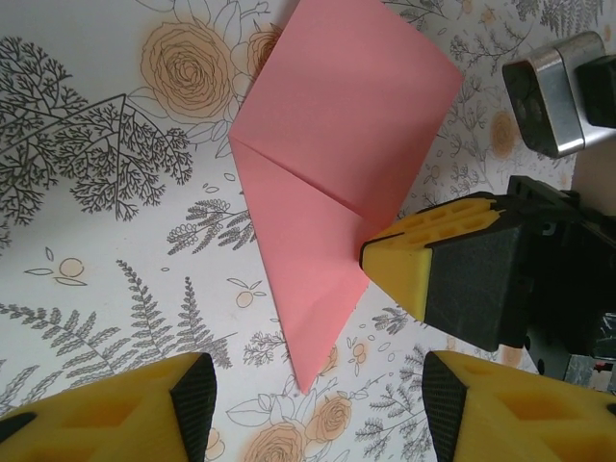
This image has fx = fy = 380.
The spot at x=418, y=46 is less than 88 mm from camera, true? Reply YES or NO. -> NO
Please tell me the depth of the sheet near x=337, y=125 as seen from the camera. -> ~195 mm
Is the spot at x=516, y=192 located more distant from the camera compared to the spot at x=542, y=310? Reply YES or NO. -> YES
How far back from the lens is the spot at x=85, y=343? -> ~141 mm
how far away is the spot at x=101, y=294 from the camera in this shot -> ~143 mm
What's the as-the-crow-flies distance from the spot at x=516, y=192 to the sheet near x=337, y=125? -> ~100 mm
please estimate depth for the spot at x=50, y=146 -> ~130 mm
